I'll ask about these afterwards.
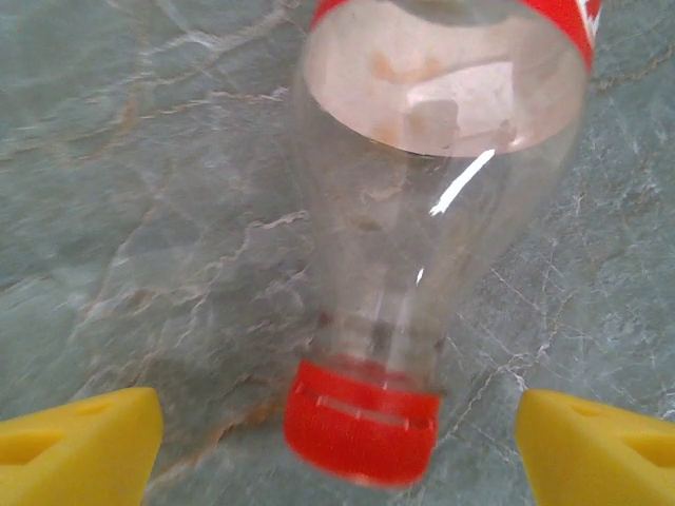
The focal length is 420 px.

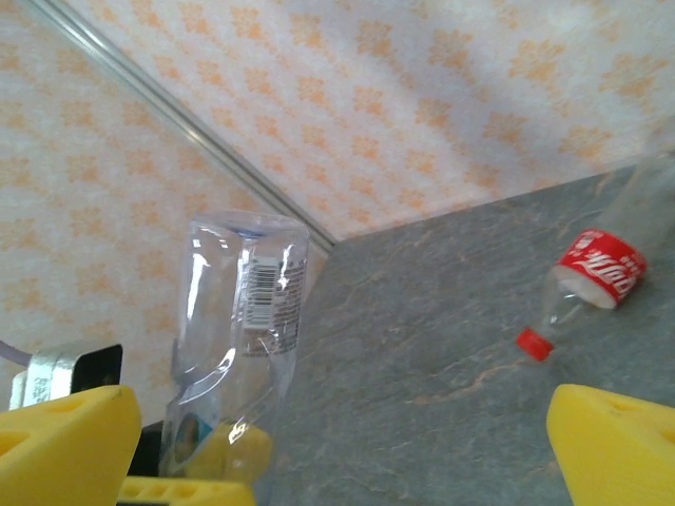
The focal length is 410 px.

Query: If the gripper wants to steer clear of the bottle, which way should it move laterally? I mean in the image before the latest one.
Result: left
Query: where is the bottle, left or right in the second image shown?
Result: right
